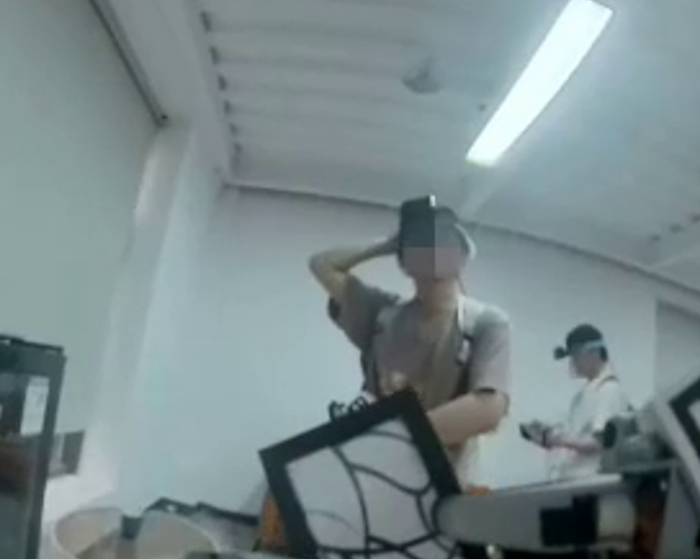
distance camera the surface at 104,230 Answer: 64.2 in
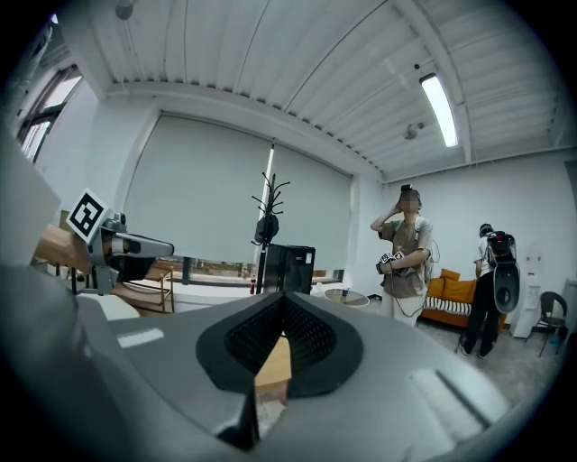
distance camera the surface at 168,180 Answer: 50.3 in
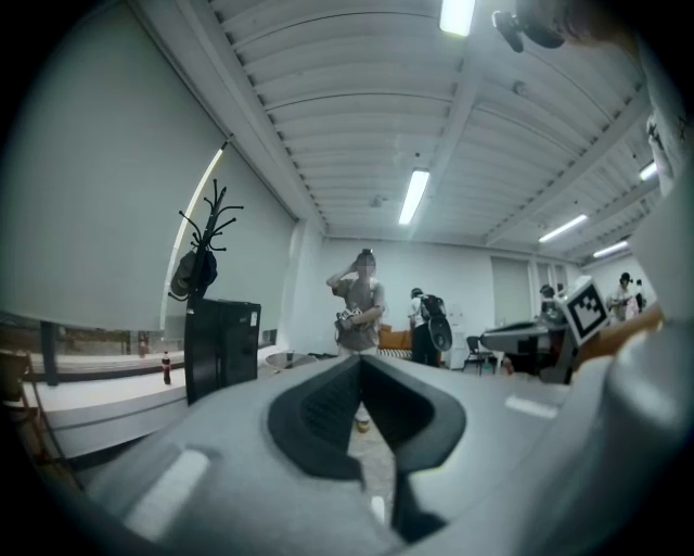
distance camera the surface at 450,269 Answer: 130.4 in
